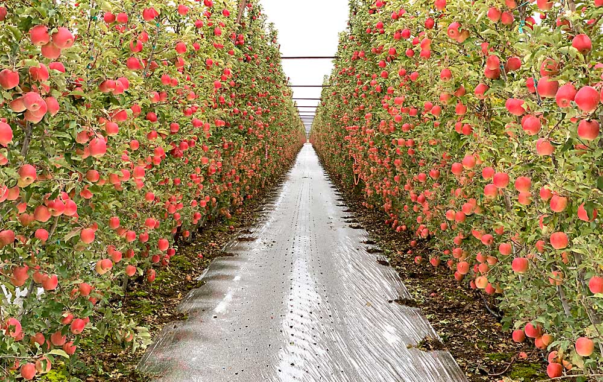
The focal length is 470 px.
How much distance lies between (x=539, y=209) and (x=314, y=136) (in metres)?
32.9

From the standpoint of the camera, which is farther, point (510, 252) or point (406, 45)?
point (406, 45)

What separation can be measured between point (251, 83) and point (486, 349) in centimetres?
614

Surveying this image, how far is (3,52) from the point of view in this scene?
1.94m

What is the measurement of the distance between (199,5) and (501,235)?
3191mm

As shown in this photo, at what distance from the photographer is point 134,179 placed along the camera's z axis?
10.5 feet

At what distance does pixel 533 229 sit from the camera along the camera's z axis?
252 cm

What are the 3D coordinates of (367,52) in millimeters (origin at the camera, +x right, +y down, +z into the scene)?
(1139, -2392, 8117)

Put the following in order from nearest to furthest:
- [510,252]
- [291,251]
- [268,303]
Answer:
[510,252] < [268,303] < [291,251]

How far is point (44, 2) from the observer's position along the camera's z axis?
75.0 inches

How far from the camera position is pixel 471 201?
3557 millimetres

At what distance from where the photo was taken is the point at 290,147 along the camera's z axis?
2131 cm

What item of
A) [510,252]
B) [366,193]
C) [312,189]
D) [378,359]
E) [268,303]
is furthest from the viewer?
[312,189]

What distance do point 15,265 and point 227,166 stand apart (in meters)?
5.54

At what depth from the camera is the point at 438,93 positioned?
344cm

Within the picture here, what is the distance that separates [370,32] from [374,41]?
21 centimetres

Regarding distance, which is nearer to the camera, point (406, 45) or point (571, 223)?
point (571, 223)

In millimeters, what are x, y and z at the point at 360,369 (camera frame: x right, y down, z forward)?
(415, 1244, 3291)

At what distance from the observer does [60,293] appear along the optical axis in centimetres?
244

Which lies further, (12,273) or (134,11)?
(134,11)

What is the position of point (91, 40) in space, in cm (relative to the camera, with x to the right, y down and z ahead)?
(-120, -86, 270)

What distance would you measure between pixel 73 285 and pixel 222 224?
568 centimetres

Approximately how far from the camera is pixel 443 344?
143 inches
